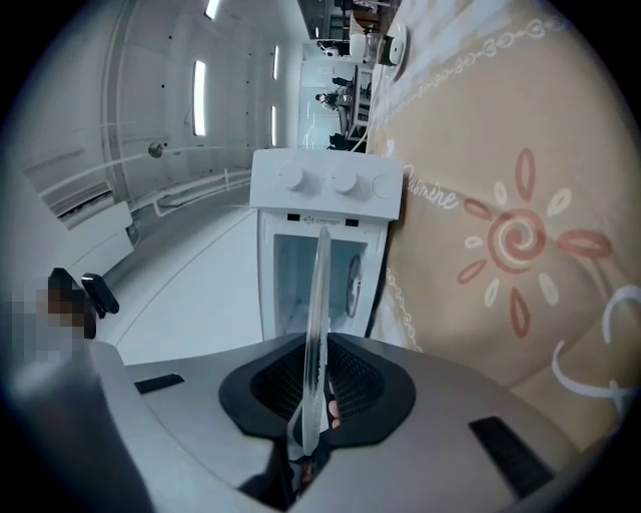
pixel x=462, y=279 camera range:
10.1 cm
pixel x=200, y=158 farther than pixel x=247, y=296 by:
122.2 cm
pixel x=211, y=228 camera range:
170.8 cm
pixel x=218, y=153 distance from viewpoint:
257.3 cm
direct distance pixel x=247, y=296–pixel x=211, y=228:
138.6 cm
